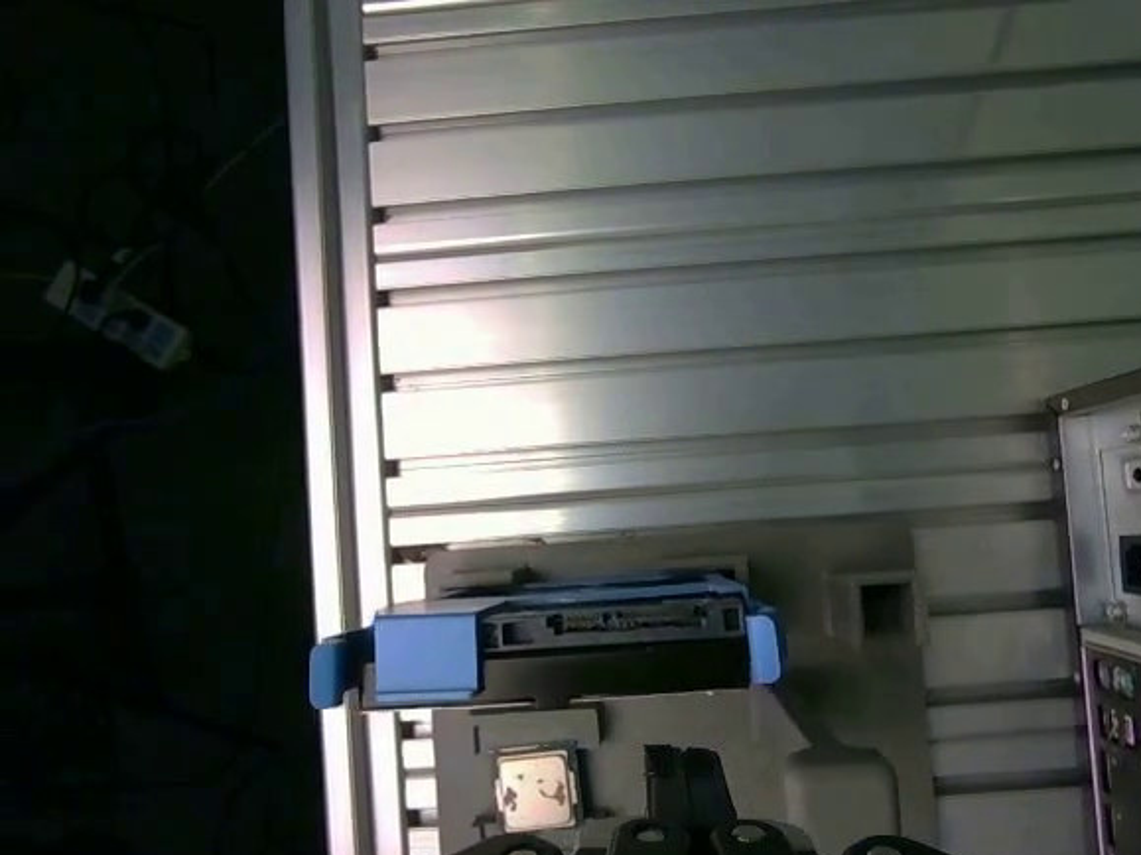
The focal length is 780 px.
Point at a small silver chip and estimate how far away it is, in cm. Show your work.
Pixel: (536, 787)
Opposite edges: (497, 795), (574, 787)
Apparent span = sqrt((574 - 497)**2 + (795 - 787)**2) = 77 px
Physical span ~ 3.3 cm
Distance = focal length * physical span / apparent span = 780 * 3.3 / 77 = 33.4 cm
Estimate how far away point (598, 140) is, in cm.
36.1
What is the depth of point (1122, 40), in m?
0.36
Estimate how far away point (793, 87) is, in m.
0.36
